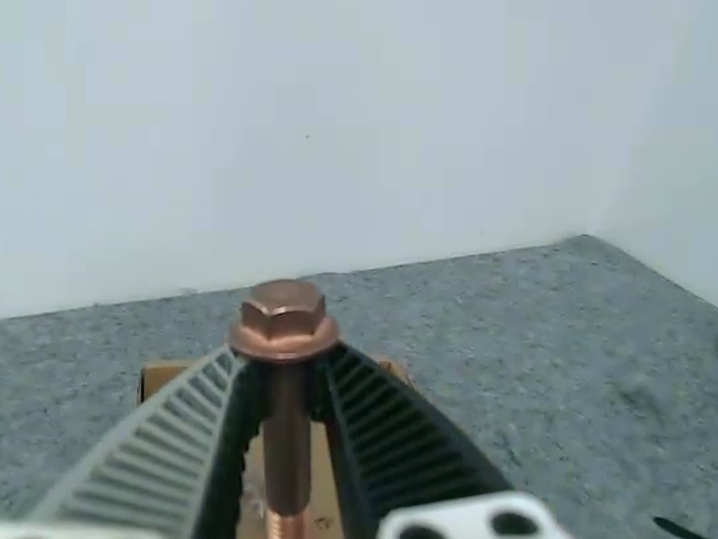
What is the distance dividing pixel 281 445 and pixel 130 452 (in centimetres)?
4.1

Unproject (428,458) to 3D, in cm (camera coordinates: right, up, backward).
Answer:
(1.0, -2.7, -8.6)

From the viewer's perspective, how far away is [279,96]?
489 millimetres

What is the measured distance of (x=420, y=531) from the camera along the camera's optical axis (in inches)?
2.81

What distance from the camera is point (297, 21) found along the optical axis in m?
0.46

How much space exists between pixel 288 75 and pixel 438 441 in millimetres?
441

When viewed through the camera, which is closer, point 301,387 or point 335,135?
point 301,387

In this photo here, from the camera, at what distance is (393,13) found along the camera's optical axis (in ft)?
1.61

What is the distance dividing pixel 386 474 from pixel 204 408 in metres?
0.03

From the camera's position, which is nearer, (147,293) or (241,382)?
(241,382)

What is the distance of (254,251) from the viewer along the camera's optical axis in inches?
22.73

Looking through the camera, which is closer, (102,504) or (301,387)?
(102,504)

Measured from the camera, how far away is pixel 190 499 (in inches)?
3.04

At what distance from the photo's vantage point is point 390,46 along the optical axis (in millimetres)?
507

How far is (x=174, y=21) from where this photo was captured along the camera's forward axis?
42.1 cm

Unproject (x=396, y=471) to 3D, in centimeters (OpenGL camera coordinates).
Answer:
(0.5, -2.8, -8.4)

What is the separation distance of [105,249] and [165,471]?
18.36 inches
